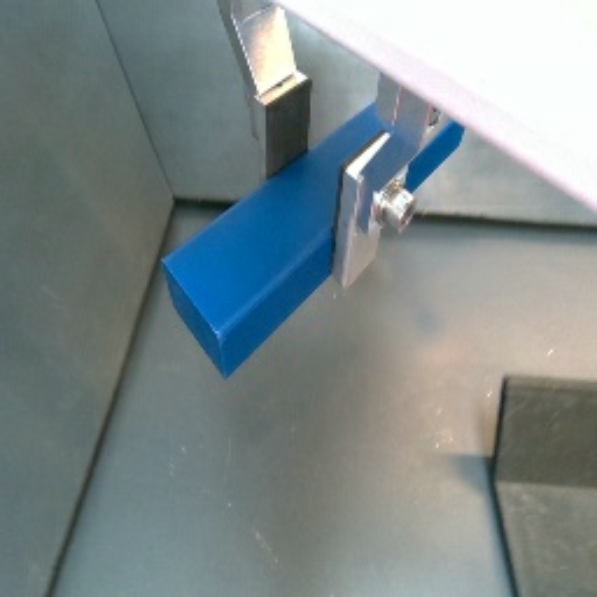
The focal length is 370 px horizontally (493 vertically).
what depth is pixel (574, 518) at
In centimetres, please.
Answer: 17.3 cm
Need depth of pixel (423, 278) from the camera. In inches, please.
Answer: 10.1 in
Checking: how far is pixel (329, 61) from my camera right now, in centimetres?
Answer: 26.7 cm
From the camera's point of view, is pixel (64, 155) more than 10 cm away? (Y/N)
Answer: Y
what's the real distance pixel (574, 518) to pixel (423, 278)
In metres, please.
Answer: 0.129 m
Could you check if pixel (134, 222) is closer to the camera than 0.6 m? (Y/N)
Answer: Y
